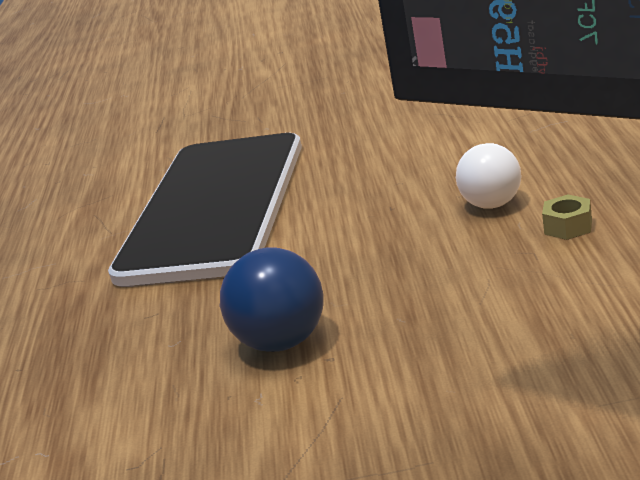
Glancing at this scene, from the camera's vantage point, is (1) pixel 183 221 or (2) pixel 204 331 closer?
(2) pixel 204 331

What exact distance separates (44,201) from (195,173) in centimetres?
9.1

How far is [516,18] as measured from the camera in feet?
0.99

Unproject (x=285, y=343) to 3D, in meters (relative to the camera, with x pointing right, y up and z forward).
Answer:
(-0.013, -0.039, 0.420)

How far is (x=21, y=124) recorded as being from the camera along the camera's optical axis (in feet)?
2.42

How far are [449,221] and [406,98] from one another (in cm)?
17.3

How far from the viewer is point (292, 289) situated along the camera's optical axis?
413mm

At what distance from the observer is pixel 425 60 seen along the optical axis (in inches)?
12.80

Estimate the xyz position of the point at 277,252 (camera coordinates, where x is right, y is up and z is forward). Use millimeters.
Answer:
(-16, -5, 423)

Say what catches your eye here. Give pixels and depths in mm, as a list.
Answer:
- ball (271,299): 411 mm
- phone (208,211): 542 mm

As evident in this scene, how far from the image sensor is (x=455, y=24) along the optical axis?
313mm

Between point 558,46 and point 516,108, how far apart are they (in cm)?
2.5

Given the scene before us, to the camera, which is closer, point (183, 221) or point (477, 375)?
point (477, 375)

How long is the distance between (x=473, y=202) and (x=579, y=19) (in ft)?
0.70

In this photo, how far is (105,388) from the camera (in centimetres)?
43.5

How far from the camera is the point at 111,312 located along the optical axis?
488 mm

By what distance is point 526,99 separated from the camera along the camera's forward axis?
311mm

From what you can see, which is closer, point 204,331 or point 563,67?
point 563,67
